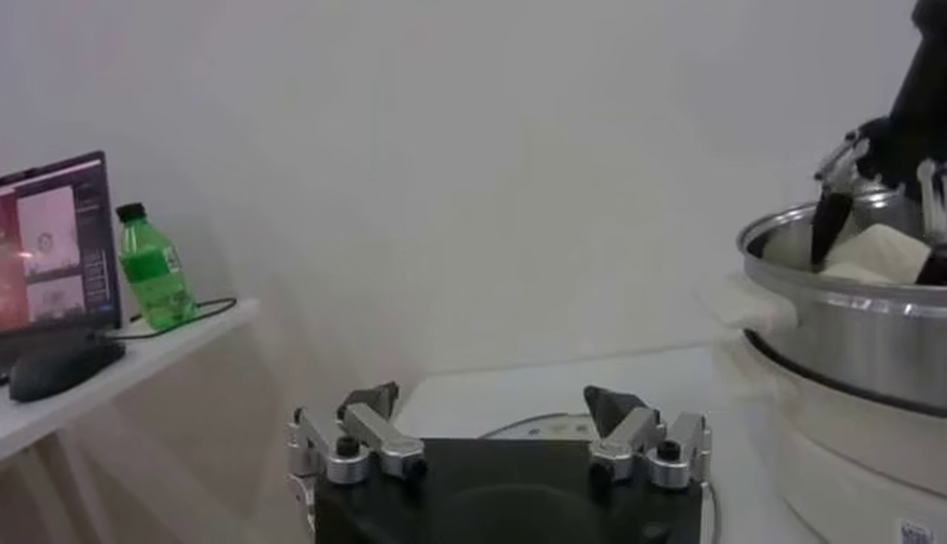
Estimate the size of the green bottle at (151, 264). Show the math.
Real span ~ 16.4 cm
Endpoints: (129, 205), (174, 325)
Apparent span = sqrt((174 - 129)**2 + (325 - 205)**2) = 128 px
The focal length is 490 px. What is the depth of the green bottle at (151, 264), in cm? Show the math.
Distance = focal length * real span / apparent span = 490 * 16.4 / 128 = 62.8 cm
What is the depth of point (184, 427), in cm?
99.5
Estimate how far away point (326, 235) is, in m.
0.785
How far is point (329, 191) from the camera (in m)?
0.761
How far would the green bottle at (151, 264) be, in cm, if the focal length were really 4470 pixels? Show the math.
Distance = focal length * real span / apparent span = 4470 * 16.4 / 128 = 572.7 cm
